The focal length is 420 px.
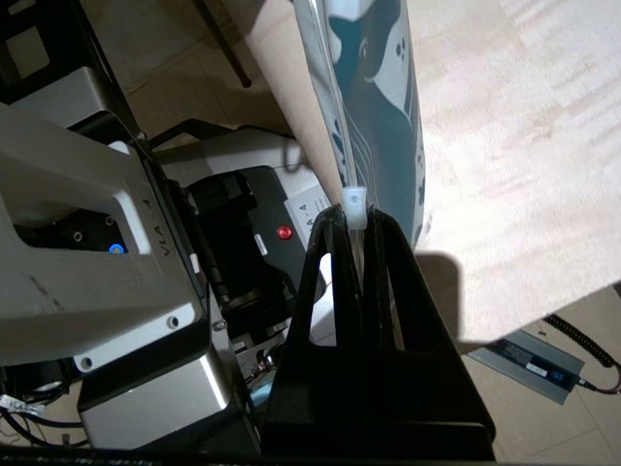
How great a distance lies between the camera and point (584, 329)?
881 millimetres

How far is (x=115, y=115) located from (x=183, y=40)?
0.844m

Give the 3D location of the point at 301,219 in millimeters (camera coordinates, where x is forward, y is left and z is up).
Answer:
(769, 16, 26)

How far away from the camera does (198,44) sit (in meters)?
1.136

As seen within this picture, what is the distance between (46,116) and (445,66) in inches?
15.53

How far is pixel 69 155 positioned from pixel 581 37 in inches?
13.43

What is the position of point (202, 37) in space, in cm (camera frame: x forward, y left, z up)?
(113.6, 29.1, 53.0)

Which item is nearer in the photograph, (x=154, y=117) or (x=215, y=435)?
(x=215, y=435)

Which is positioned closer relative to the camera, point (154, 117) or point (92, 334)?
point (92, 334)

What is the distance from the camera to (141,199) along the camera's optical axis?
1.307 ft

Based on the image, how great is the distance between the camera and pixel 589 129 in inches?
8.19

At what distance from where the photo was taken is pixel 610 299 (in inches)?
34.47

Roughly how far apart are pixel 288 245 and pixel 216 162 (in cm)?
21.9

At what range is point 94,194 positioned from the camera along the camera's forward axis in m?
0.350

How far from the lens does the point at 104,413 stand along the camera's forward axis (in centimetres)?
38.6

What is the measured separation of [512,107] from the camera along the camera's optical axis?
0.218 meters

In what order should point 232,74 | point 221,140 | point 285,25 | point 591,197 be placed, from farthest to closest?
point 232,74 → point 221,140 → point 285,25 → point 591,197
